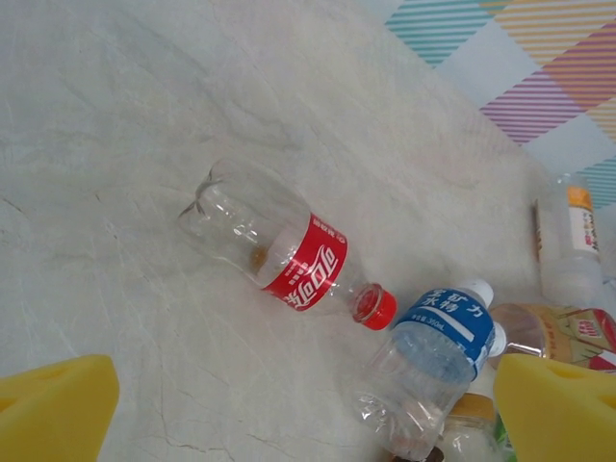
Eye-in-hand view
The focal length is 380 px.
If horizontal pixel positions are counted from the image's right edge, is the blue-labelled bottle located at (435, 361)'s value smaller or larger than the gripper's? Smaller.
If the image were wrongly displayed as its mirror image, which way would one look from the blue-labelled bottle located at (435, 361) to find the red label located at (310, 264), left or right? Right.
